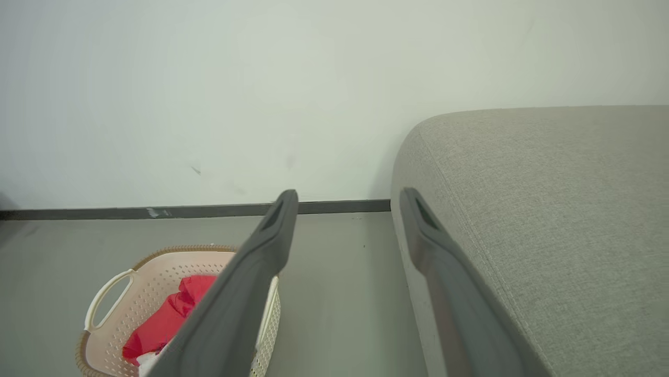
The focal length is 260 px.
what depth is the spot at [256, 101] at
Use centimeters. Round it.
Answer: I'd say 57 cm.
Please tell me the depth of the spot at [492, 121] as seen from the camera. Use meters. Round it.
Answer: I'd say 0.42 m.
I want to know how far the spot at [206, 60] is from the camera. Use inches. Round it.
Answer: 20 in or so.
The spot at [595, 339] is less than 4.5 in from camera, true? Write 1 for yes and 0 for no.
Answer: 0
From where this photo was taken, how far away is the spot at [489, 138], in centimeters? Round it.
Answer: 37 cm.
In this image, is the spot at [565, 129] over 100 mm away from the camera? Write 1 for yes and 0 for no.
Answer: 1
